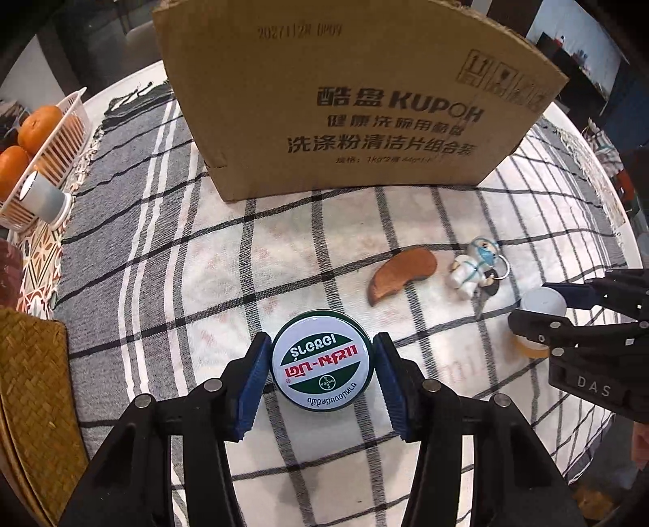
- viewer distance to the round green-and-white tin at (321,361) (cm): 10.5
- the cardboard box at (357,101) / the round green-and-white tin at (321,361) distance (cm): 12.6
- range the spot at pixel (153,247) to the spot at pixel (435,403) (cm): 20.4
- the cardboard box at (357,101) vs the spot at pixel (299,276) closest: cardboard box at (357,101)
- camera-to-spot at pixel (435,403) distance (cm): 6.5
